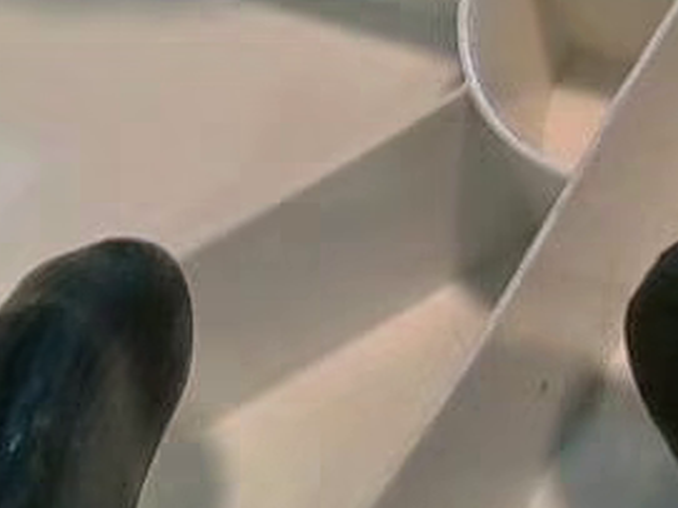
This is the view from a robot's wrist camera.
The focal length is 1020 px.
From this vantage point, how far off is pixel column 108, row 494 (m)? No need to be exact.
0.08 m

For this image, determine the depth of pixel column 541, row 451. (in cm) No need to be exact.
11 cm

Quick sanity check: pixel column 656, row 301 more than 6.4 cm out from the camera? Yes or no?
Yes

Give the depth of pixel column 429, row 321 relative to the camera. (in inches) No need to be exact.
5 in

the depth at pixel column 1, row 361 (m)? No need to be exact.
0.07 m

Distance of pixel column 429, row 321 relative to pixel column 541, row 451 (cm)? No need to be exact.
3 cm

